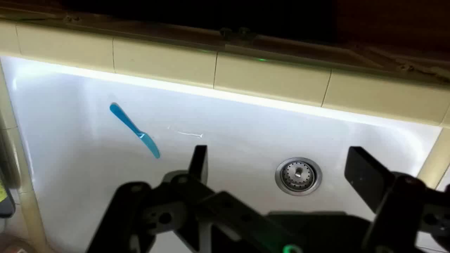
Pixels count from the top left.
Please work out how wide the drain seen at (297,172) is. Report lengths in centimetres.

~11.0 centimetres

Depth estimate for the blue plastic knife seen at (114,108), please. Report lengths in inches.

~24.5 inches

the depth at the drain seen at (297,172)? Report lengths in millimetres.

~630 millimetres

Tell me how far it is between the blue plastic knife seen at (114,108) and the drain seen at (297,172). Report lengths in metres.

~0.470 metres

